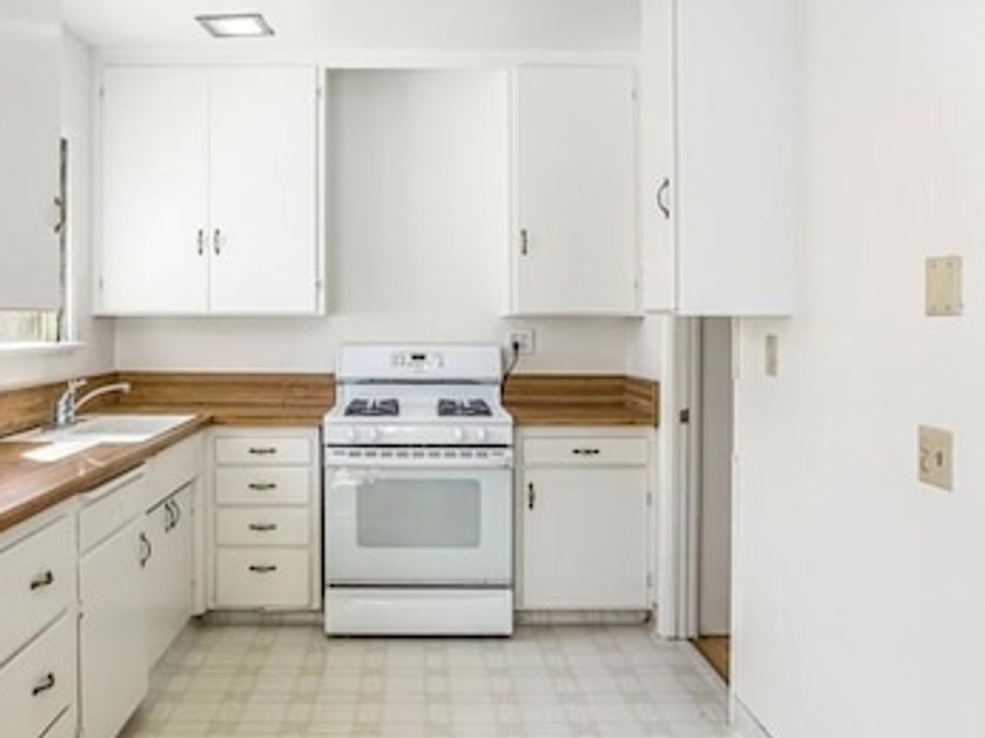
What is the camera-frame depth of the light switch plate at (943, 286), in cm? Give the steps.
Edge pixels: (943, 255), (944, 317)
Physical size parallel to the image plane ≈ 11.5 cm
Size in pixels = sqrt((944 - 943)^2 + (317 - 255)^2) = 62 px
Focal length ≈ 910 px
Distance = focal length * physical size / size in pixels = 910 * 11.5 / 62 = 168.8 cm
